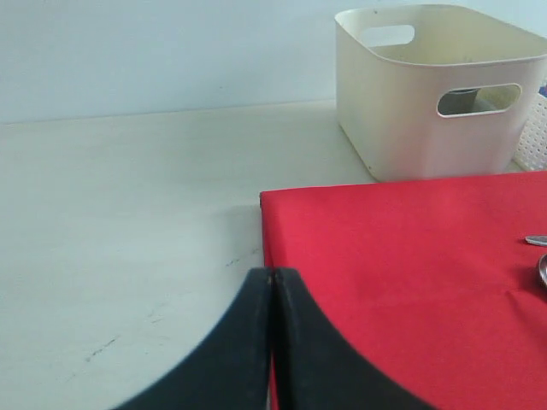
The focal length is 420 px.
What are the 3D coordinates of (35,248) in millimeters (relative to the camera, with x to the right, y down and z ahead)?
(-231, 61, 415)

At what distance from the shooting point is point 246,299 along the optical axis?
0.095m

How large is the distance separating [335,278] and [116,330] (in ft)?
0.594

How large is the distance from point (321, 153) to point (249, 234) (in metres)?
0.186

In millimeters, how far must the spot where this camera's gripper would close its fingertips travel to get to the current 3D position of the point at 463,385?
224

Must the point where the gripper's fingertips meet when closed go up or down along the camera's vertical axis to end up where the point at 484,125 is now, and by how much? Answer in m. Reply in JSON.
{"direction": "up", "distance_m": 0.096}

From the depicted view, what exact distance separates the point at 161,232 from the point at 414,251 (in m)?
0.247

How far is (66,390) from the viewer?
0.965 ft

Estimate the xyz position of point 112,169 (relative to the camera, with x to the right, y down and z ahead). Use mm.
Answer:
(-202, -21, 536)

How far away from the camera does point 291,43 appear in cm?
65.5

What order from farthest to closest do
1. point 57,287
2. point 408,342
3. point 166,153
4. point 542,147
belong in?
point 166,153, point 542,147, point 57,287, point 408,342

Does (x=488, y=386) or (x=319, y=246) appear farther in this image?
(x=319, y=246)

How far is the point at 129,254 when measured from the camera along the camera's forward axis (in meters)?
0.405

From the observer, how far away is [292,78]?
0.686 meters

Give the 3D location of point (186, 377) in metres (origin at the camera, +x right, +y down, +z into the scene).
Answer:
(-0.013, 0.030, 0.066)

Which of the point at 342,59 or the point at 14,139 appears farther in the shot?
the point at 14,139

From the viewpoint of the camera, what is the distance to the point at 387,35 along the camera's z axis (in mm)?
666

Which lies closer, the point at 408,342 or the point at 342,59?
the point at 408,342

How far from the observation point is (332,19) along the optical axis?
0.644m

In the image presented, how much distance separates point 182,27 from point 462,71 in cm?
39.7

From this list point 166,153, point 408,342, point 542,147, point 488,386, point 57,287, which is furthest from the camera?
point 166,153

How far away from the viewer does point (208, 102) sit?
2.256 ft

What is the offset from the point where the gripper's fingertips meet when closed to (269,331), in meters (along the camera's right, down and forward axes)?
(-0.002, 0.001, -0.024)

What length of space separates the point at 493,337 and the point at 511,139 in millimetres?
253

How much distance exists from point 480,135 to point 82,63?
54.4 centimetres

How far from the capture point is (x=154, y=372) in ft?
0.995

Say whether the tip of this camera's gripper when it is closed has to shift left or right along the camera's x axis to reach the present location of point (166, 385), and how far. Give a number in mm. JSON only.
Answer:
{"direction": "left", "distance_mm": 17}
